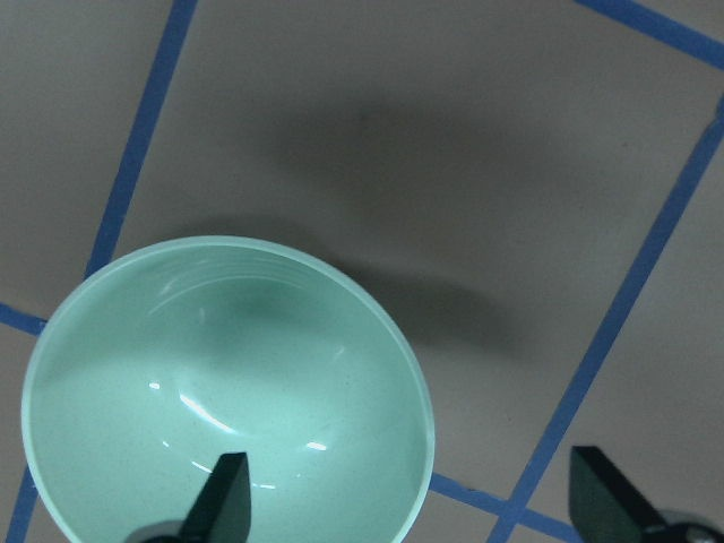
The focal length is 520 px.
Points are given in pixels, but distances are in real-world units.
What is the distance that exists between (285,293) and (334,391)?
51 millimetres

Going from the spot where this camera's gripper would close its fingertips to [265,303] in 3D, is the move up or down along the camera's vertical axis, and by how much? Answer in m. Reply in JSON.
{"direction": "up", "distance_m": 0.044}

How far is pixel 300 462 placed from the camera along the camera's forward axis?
0.244 m

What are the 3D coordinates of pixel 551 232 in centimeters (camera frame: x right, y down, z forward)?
(8.4, -1.9, 23.6)

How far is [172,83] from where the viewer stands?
8.94 inches

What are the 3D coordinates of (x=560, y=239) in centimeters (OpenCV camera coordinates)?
(8.8, -1.6, 23.7)

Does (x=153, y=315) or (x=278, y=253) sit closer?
(x=278, y=253)

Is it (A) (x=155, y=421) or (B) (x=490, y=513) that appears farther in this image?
(B) (x=490, y=513)

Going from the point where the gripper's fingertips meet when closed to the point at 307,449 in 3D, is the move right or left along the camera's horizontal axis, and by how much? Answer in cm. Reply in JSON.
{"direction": "left", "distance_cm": 3.9}

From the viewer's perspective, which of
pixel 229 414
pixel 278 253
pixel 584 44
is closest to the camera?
pixel 278 253

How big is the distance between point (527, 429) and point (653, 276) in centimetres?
9.2

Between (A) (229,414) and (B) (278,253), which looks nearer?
(B) (278,253)

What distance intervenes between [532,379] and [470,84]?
5.45 inches

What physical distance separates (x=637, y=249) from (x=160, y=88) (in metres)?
0.223

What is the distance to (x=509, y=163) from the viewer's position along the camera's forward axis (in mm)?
231

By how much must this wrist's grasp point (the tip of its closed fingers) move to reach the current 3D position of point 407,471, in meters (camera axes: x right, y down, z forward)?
(0.004, 0.018, 0.040)

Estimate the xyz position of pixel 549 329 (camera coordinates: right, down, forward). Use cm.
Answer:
(8.6, 2.6, 24.5)

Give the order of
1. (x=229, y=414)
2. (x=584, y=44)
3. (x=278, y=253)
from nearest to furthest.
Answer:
(x=278, y=253), (x=584, y=44), (x=229, y=414)

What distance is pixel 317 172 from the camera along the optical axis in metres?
0.233

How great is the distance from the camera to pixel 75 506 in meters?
0.191

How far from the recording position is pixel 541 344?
24.7cm

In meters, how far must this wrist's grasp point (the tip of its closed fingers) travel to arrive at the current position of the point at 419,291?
0.097

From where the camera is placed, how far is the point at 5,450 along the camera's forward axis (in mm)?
261

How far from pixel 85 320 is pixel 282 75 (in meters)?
0.127

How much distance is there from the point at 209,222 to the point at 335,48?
9.4cm

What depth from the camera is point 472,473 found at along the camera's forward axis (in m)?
0.260

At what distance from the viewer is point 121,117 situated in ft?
0.754
